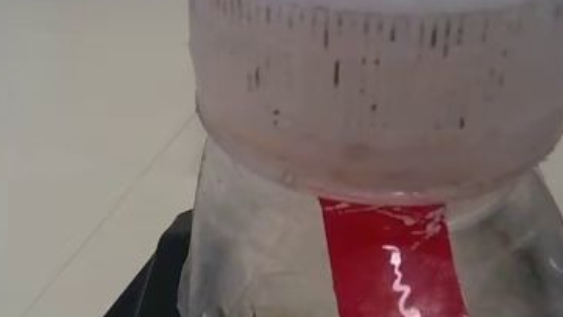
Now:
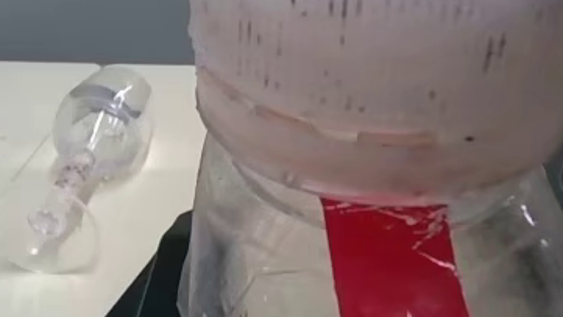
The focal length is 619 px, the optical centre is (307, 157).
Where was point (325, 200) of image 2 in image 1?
moved
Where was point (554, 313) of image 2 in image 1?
on the gripper
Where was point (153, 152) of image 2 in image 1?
hidden
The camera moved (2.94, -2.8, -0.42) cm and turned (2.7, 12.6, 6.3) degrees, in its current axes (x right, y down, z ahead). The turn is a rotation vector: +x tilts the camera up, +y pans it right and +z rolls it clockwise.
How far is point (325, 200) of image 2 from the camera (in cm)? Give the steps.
In image 1: it moved, so can't triangulate
Depth ≈ 6.1 cm
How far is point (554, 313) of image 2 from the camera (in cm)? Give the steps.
In image 1: it moves with the camera, so can't triangulate
Depth ≈ 6.2 cm
